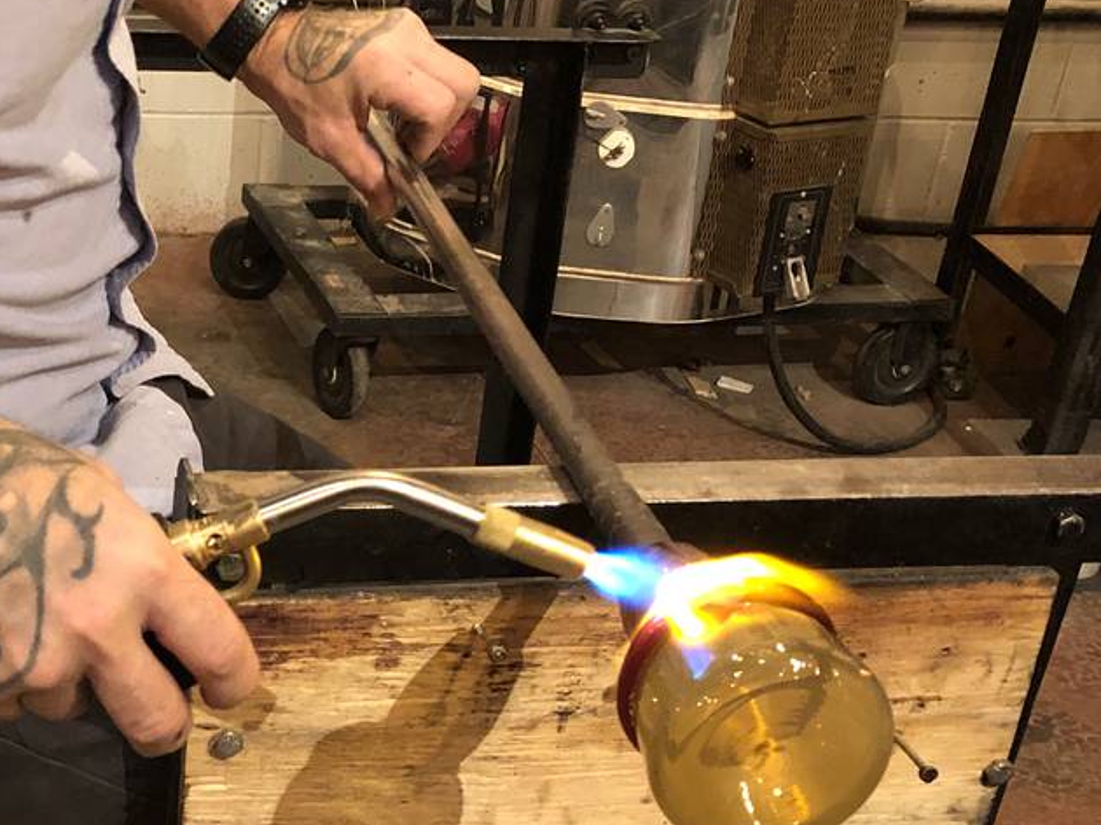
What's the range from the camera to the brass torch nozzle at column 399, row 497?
94.1 cm
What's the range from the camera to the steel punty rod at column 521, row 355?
116.0 cm
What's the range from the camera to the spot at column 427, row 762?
105.4 cm
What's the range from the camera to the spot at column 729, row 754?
86.4 cm
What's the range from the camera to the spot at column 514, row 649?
102.9 cm
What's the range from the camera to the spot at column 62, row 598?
86.2 cm
